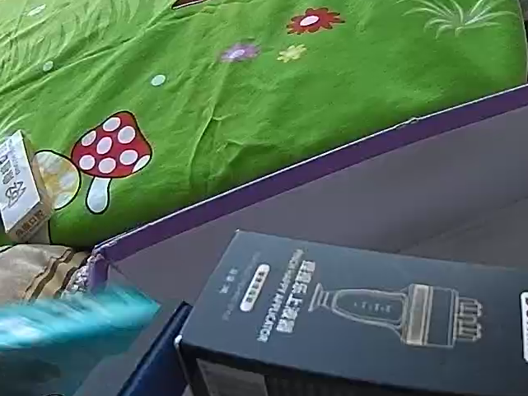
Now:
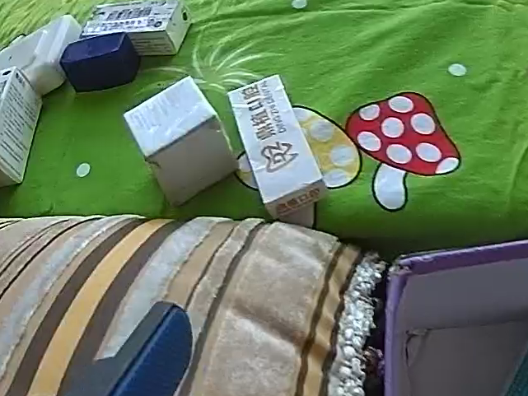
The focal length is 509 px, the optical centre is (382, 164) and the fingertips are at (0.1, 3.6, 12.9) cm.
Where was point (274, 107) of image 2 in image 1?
[14, 156]
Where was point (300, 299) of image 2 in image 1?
[14, 293]
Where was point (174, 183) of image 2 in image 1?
out of view
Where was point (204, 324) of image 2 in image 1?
out of view
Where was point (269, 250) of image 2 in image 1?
[0, 263]
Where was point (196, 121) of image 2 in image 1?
out of view
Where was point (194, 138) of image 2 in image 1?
out of view
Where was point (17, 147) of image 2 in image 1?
out of view
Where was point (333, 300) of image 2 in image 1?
[49, 292]
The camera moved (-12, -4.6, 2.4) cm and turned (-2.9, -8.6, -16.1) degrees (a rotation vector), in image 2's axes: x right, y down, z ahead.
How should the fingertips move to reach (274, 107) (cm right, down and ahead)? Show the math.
Match in image 1: (14, 156)
Lens distortion: too large to triangulate
Depth ≈ 25.9 cm
Right of the camera = (x − centre x) × depth ÷ focal length = (274 − 382) × 25.9 ÷ 509 = -5.5 cm
Down from the camera = (y − centre y) × depth ÷ focal length = (107 − 164) × 25.9 ÷ 509 = -2.9 cm
Offset = (right, down, depth) − fingertips = (-5.5, -2.9, 25.9) − (0.1, 3.6, 12.9) = (-5.6, -6.5, 13.0) cm
Would the fingertips close on that exact spot? no
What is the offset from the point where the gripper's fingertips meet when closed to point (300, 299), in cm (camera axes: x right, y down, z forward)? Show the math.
Match in image 1: (14, 293)
Lens distortion: too large to triangulate
Depth ≈ 18.5 cm
Right of the camera ≈ -3.1 cm
Down from the camera ≈ 5.1 cm
Offset = (right, down, depth) − fingertips = (-3.1, 5.1, 18.5) − (0.1, 3.6, 12.9) = (-3.2, 1.5, 5.6) cm
Would the fingertips close on that exact spot? no
